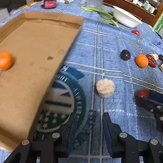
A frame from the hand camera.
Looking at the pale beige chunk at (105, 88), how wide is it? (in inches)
Close to 1.1 in.
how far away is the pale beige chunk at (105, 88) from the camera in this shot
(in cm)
15.3 cm or so.
